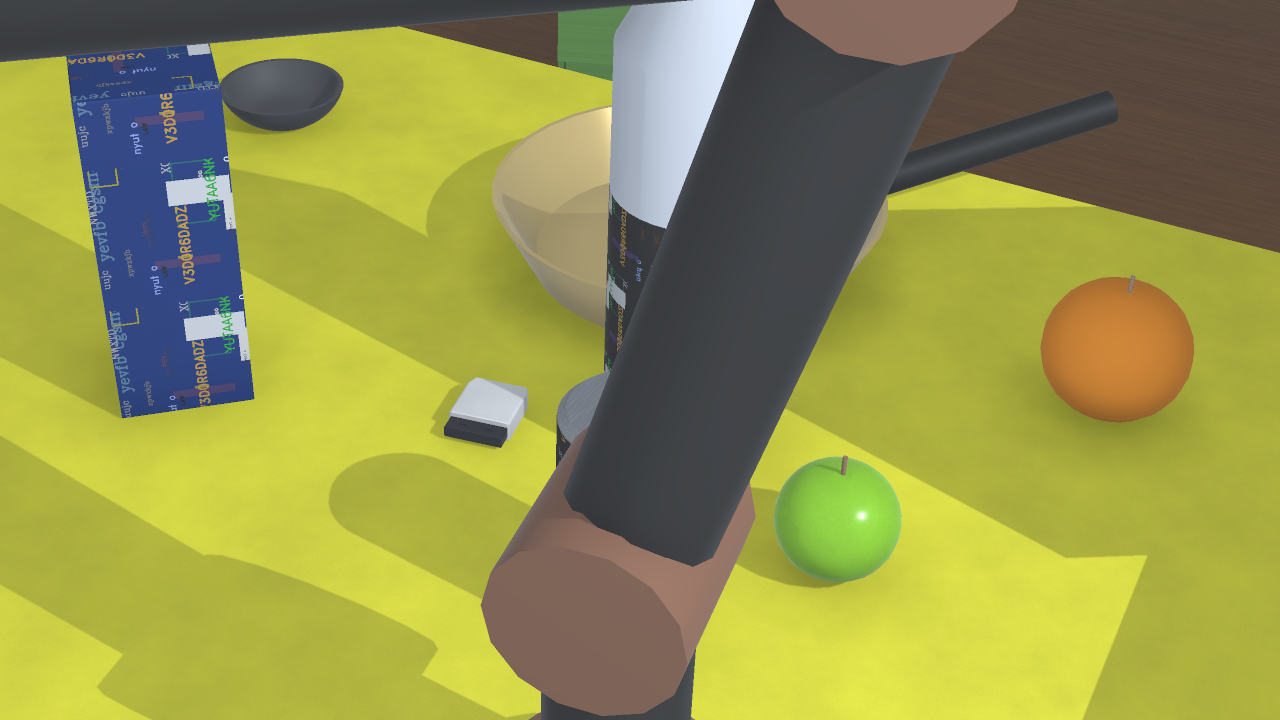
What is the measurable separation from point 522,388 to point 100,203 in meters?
0.242

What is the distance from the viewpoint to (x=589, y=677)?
661 millimetres

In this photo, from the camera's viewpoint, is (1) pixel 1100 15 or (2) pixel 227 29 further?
(1) pixel 1100 15

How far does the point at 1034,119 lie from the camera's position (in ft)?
3.827

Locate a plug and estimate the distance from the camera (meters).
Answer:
(487, 412), 0.986 meters

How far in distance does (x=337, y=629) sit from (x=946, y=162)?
0.507m

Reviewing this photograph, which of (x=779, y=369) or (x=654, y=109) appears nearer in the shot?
(x=779, y=369)

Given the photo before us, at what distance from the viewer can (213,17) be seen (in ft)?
1.771

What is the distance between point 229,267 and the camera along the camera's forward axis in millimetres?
955

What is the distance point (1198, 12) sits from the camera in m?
3.696

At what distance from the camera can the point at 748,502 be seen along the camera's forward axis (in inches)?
27.41

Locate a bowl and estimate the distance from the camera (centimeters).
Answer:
(281, 93), 128.5 centimeters

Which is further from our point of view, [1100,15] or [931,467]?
[1100,15]

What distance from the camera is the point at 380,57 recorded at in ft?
4.423

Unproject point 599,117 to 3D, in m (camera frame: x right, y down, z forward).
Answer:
(-0.026, -0.158, 1.199)

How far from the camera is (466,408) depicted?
3.242ft

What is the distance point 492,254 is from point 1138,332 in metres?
0.393

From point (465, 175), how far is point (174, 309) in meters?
0.299

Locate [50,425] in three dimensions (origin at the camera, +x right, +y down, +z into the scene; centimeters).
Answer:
(-31.4, 3.5, 98.3)
